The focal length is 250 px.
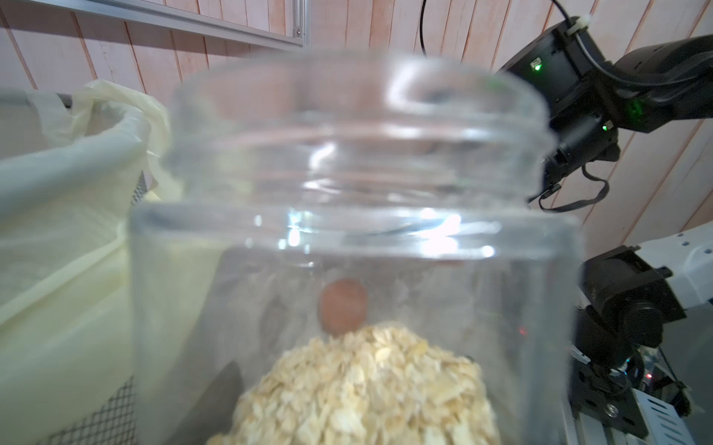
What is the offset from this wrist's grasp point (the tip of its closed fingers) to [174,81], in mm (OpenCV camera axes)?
(-346, -322, 397)

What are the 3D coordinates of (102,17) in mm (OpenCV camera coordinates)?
(-385, -308, 388)

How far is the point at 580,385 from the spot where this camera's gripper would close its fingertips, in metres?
0.397

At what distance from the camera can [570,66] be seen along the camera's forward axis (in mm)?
219

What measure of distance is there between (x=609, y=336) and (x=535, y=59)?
334 mm

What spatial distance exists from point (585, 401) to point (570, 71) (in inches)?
13.90

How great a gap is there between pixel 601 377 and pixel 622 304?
0.339 feet

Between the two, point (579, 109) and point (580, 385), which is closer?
point (579, 109)

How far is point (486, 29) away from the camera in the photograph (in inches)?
20.92

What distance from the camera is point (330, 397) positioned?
7.3 centimetres

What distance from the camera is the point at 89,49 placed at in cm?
38.6

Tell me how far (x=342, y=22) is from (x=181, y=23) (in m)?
0.382

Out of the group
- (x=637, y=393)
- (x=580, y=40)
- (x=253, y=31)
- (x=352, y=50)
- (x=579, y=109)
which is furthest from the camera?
(x=352, y=50)

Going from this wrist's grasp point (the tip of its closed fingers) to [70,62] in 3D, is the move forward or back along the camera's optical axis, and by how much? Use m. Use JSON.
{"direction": "forward", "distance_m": 0.278}

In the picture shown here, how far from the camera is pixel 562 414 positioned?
294mm

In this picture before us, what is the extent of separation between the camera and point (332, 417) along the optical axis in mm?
67

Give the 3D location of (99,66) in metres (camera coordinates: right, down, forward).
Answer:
(-0.402, -0.243, 0.400)

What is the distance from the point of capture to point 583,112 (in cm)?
23.1

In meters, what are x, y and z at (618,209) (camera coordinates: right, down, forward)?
(0.587, -0.038, 0.544)

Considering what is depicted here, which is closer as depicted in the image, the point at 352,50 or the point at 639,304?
the point at 639,304

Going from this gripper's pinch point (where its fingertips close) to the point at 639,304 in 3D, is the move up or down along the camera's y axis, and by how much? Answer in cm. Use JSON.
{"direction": "down", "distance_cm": 3.0}

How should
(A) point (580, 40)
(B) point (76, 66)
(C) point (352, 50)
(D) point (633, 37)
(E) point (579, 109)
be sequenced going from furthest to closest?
(C) point (352, 50) → (D) point (633, 37) → (B) point (76, 66) → (E) point (579, 109) → (A) point (580, 40)

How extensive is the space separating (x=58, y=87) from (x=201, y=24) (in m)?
0.257

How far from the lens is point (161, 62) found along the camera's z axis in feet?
1.532

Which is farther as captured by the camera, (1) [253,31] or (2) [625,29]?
(1) [253,31]

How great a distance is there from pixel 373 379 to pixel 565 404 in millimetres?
397

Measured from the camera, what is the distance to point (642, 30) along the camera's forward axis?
441mm
